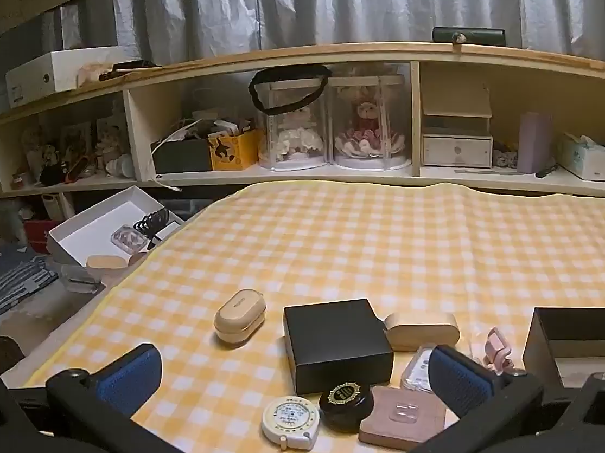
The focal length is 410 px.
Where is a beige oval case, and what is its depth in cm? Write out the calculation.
Location: (240, 319)
Endpoints: (218, 341), (261, 293)
Size in the image = √((261 - 218)² + (341 - 293)²) = 64 px
Real size ≈ 7.7 cm
Distance from the camera = focal length · real size / size in the image = 410 · 7.7 / 64 = 49.3 cm
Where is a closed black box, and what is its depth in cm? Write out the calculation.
Location: (336, 343)
Endpoints: (287, 354), (389, 344)
Size in the image = √((389 - 287)² + (354 - 344)²) = 102 px
Real size ≈ 10.2 cm
Distance from the camera = focal length · real size / size in the image = 410 · 10.2 / 102 = 41.0 cm
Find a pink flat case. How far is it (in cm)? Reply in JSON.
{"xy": [404, 416], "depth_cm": 33.3}
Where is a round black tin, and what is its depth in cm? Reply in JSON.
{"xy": [345, 399], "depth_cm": 34.4}
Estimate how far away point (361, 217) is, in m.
0.719
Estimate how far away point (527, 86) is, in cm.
85.4
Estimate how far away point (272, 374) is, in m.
0.414
